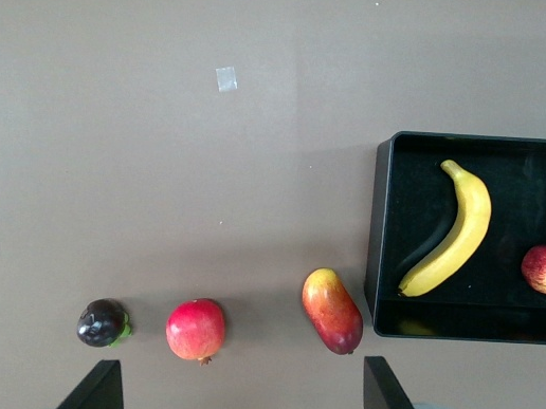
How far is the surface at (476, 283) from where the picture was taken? Around 0.576 m.
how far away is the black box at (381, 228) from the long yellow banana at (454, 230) Around 0.134 m.
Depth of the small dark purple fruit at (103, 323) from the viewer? Around 0.534 m.
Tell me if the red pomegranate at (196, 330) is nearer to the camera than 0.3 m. No.
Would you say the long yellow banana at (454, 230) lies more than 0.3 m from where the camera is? Yes.
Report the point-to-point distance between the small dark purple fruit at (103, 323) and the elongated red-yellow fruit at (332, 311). Around 0.302 m.
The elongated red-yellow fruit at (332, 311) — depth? Around 0.527 m.
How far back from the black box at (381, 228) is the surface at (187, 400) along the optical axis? Around 0.119 m.
